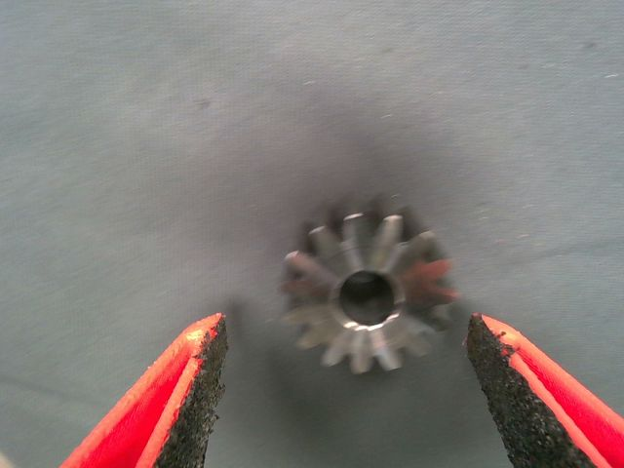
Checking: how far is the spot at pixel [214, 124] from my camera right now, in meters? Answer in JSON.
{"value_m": 0.101}
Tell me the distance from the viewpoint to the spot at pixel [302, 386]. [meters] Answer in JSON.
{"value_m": 0.126}
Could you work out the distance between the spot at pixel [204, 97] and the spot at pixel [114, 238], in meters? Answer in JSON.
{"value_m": 0.051}
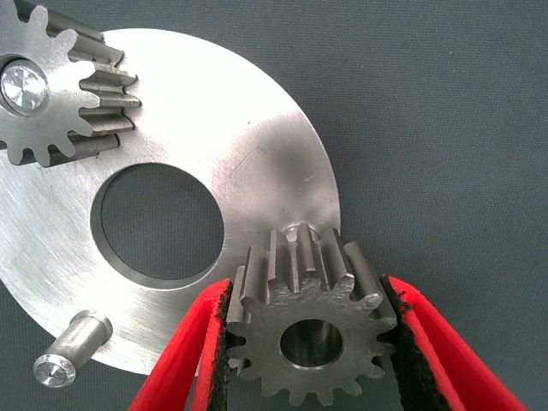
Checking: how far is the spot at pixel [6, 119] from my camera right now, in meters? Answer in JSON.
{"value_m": 0.087}
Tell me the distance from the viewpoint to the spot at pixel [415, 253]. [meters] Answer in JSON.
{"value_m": 0.135}
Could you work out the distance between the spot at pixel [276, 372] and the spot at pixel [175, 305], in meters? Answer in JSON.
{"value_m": 0.066}
